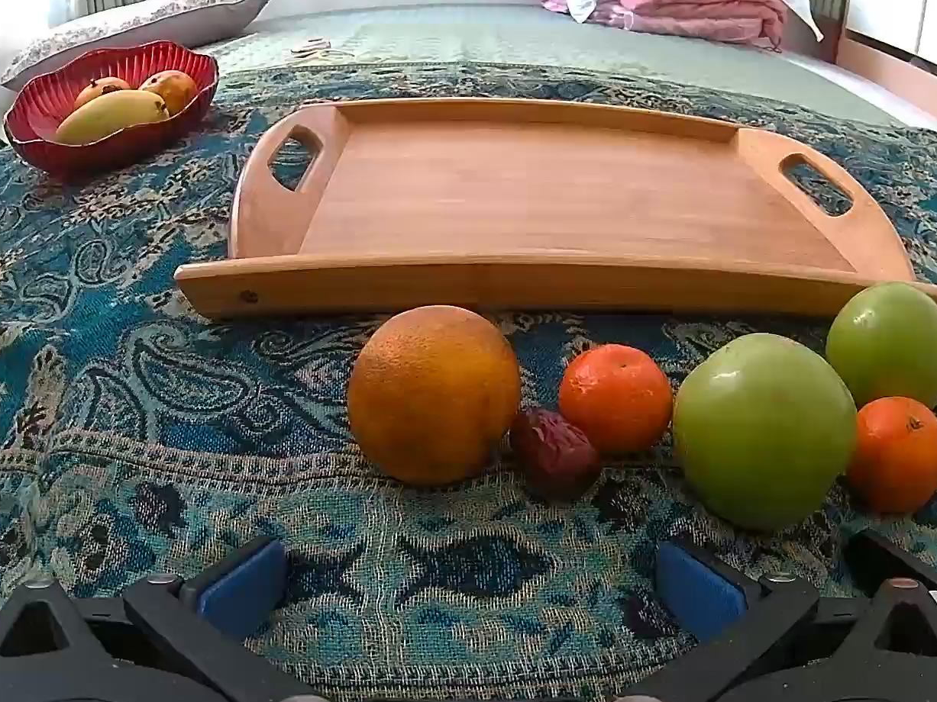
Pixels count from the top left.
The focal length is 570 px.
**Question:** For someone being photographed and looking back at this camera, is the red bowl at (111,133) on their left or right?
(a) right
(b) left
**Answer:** (a)

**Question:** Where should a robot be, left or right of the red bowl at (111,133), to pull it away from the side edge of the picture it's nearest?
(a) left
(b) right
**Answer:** (b)

